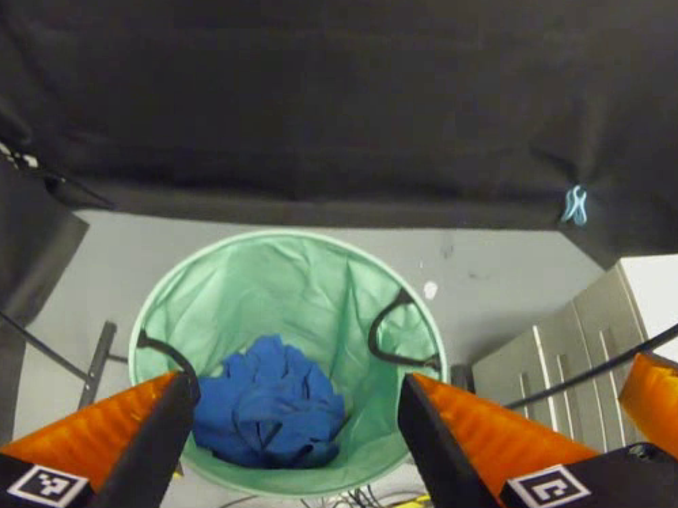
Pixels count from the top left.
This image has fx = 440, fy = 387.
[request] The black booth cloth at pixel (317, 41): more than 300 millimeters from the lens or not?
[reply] Yes
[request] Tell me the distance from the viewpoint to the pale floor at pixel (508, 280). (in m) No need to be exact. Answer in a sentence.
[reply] The pale floor at pixel (508, 280) sits 1.26 meters from the camera.
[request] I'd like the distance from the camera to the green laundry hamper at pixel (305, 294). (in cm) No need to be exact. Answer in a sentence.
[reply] The estimated depth of the green laundry hamper at pixel (305, 294) from the camera is 72 centimeters.
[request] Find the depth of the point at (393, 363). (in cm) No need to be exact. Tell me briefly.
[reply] The point at (393, 363) is at a depth of 61 centimeters.
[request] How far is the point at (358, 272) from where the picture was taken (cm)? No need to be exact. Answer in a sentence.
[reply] From the lens, the point at (358, 272) is about 64 centimeters away.
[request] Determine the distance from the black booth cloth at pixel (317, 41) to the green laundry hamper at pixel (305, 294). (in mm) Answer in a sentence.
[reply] The distance of the black booth cloth at pixel (317, 41) from the green laundry hamper at pixel (305, 294) is about 508 millimeters.
